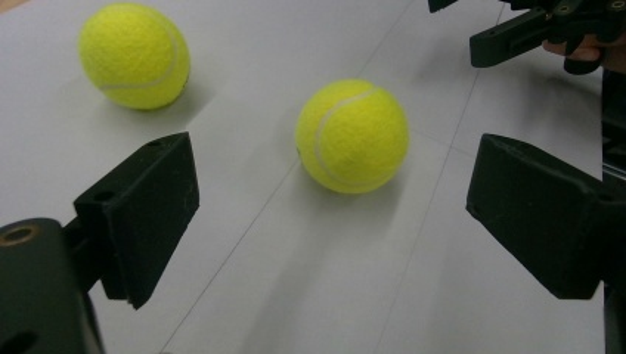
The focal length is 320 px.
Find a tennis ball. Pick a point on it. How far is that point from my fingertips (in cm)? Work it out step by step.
Where the fingertips would meet: pixel (327, 163), depth ≈ 10.8 cm
Tennis ball: pixel (353, 126), depth ≈ 16.3 cm
Forward = object depth - fingertip depth = 16.3 - 10.8 = 5.5 cm
Right of the fingertips ≈ 1.6 cm
Down from the fingertips ≈ -2.1 cm
Distance = √(forward² + right² + down²) = √(5.5² + 1.6² + (-2.1)²) = 6.1 cm
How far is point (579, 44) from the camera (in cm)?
23.6
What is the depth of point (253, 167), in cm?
21.4
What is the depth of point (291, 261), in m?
0.18
